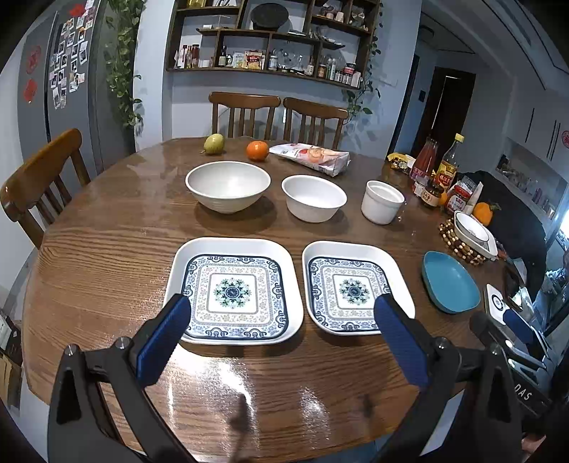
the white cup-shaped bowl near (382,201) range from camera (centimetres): 37.2
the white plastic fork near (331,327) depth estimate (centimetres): Not in frame
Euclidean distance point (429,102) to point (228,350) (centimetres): 403.0
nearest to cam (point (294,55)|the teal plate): teal plate
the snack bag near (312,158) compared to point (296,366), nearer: point (296,366)
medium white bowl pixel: (313,198)
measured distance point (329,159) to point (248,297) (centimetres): 41.3
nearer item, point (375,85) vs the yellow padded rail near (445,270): Not in the image
